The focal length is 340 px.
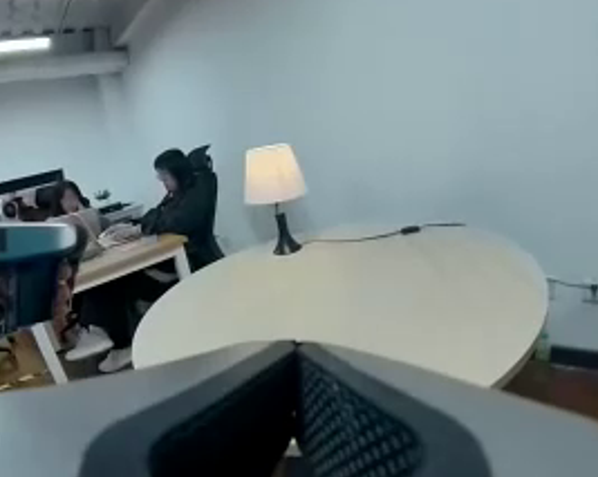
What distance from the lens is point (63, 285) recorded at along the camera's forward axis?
0.961 ft

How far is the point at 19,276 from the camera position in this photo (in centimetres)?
26.4

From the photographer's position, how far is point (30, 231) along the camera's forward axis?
0.266 meters

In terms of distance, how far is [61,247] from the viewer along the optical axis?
0.272 m

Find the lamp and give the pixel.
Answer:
(274,175)

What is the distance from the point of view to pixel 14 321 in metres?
0.280
